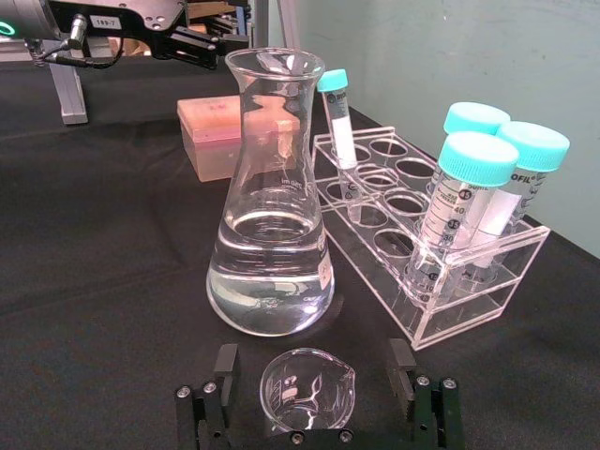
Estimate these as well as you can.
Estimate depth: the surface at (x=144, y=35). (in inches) 10.9 in
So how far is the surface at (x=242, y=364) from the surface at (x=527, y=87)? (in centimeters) 72.4 cm
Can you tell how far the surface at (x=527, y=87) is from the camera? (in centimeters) 67.0 cm
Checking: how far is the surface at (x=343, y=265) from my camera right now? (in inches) 11.2 in
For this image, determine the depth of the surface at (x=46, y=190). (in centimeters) 33.2 cm
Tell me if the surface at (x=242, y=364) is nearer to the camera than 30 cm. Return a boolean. true
